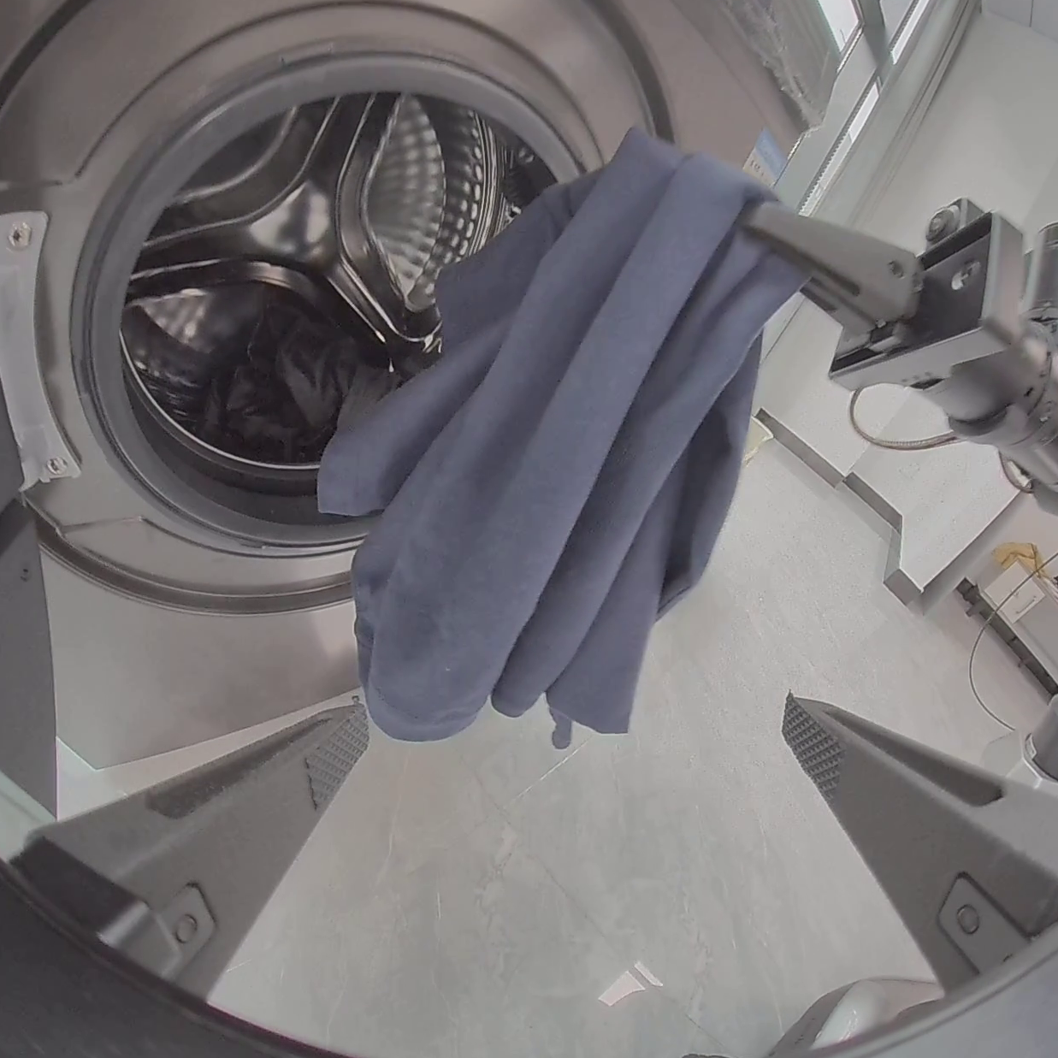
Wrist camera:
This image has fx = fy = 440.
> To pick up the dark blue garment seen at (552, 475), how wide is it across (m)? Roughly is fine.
0.16 m
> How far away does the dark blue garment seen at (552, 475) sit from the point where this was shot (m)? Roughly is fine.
0.16 m
